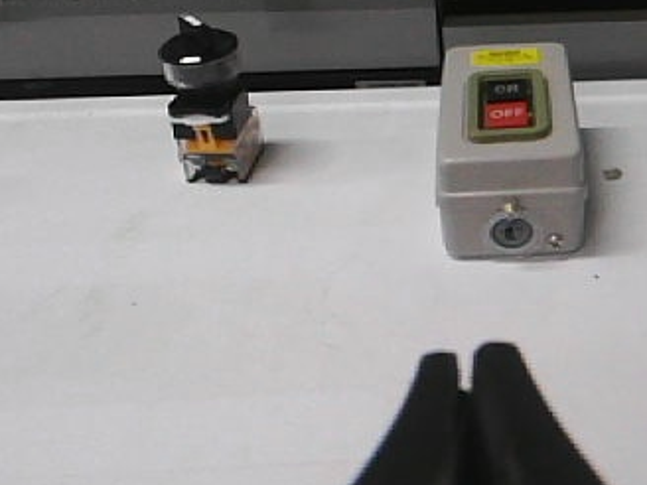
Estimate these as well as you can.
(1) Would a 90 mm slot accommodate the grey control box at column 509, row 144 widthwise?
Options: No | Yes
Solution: Yes
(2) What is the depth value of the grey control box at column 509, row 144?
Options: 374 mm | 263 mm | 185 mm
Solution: 374 mm
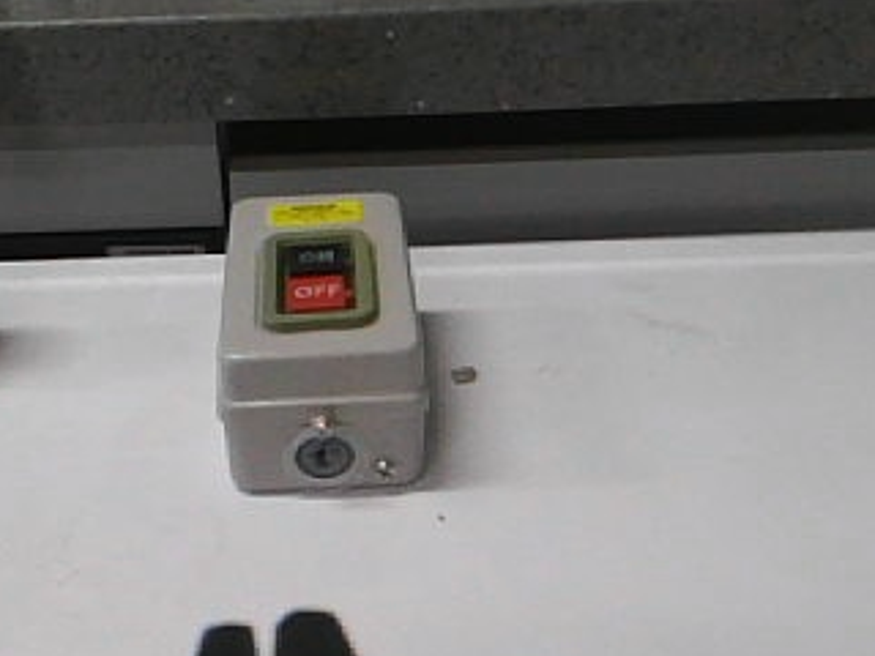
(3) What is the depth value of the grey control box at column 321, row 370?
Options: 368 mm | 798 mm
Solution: 368 mm
